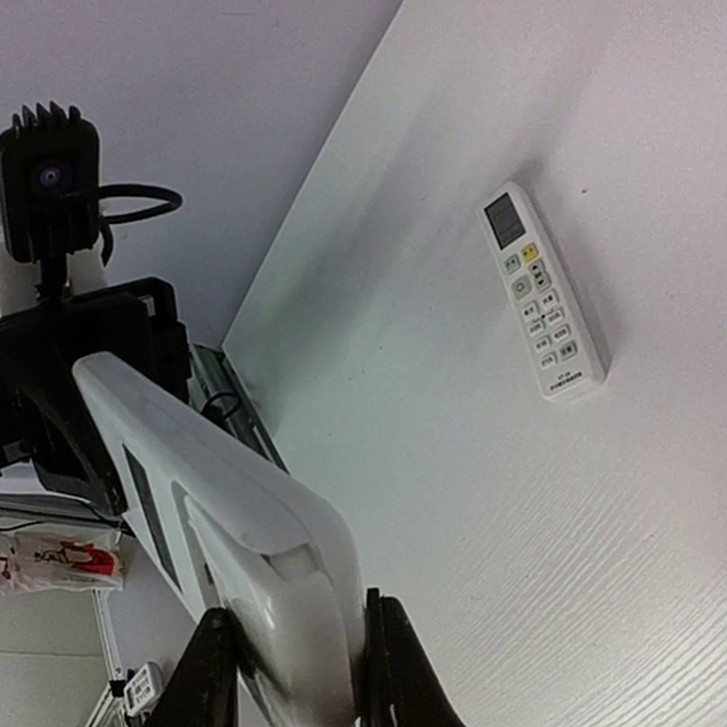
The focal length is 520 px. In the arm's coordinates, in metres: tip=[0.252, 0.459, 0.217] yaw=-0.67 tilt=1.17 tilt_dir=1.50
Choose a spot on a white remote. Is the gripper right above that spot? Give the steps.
White remote: at (562, 352)
Going straight down, the gripper lands at: (642, 559)
Offset right in the picture ≈ -0.019 m
Offset up in the picture ≈ 0.119 m
Picture right, in the arm's axes = (cos(yaw), sin(yaw)) = (cos(-0.67), sin(-0.67)) = (0.784, -0.621)
Picture up, in the arm's axes = (-sin(yaw), cos(yaw)) = (0.621, 0.784)
Move = offset right × picture right + offset up × picture up = -0.019 × (0.784, -0.621) + 0.119 × (0.621, 0.784) = (0.059, 0.105) m
Goal = tip + move = (0.252, 0.459) + (0.059, 0.105) = (0.311, 0.564) m
Distance to move = √(0.059² + 0.105²) = 0.120 m
Lined up (within 0.02 m)? 0.120 ≥ 0.02, so no
